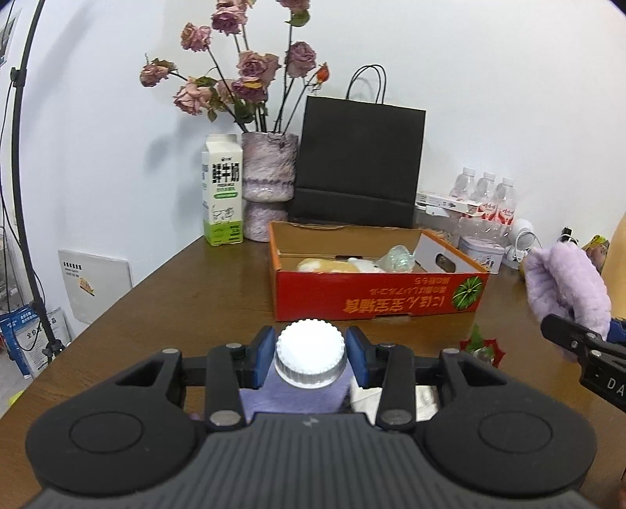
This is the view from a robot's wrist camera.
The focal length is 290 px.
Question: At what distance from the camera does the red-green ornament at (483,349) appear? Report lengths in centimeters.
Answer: Around 26.2 cm.

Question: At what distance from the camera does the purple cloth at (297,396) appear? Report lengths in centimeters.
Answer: Around 21.1 cm.

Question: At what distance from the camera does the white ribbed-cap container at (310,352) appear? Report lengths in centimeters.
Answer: Around 12.9 cm.

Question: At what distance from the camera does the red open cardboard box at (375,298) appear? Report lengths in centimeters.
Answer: Around 37.1 cm.

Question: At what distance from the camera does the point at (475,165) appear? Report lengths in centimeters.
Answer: Around 63.8 cm.

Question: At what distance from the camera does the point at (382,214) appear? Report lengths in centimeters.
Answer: Around 59.8 cm.

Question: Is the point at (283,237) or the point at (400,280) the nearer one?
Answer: The point at (400,280).

